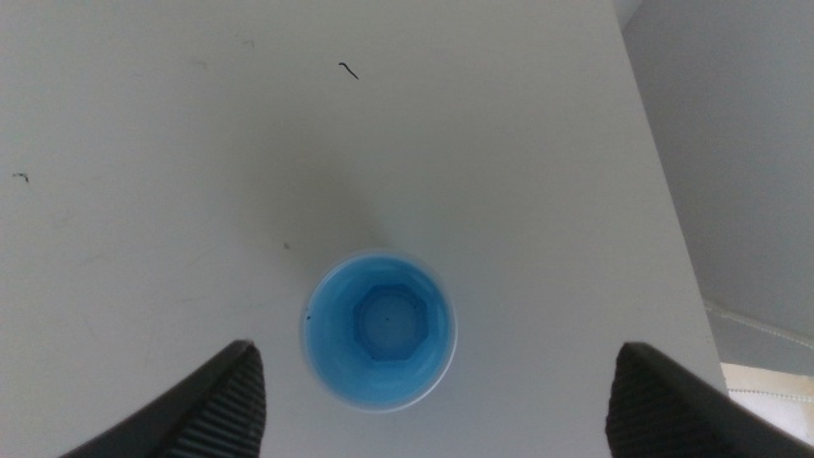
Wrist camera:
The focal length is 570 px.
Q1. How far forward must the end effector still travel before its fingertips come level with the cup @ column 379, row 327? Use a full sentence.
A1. The approach depth from the fingertips to the cup @ column 379, row 327 is about 199 mm.

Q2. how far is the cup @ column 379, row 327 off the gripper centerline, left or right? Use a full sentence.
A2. Measured left/right from the fingertips, the cup @ column 379, row 327 sits 24 mm left.

